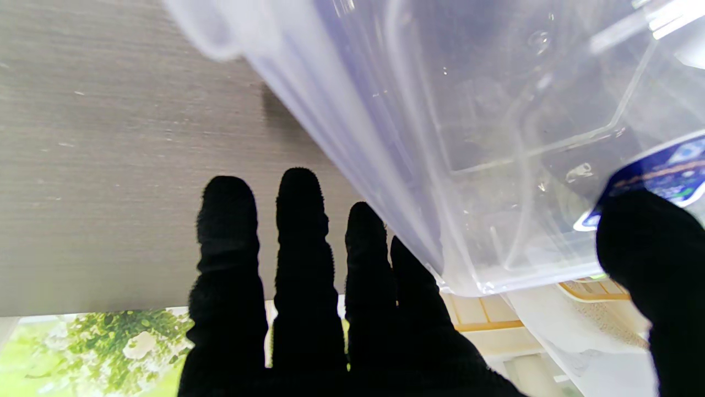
Input: Could you work out the distance between the surface at (x=63, y=89) and the surface at (x=86, y=372)?
Output: 363 millimetres
Input: How far apart are the surface at (x=194, y=47) and the surface at (x=40, y=303) in real space, point to point?
Output: 372 millimetres
Input: Estimate how far from the lens the surface at (x=86, y=372) is.
Output: 321 millimetres
Input: The surface at (x=151, y=249) or the surface at (x=63, y=89): which one is farther away from the camera?
Output: the surface at (x=151, y=249)
Input: Looking at this photo, what's the depth of the surface at (x=194, y=47)?
Output: 105 millimetres
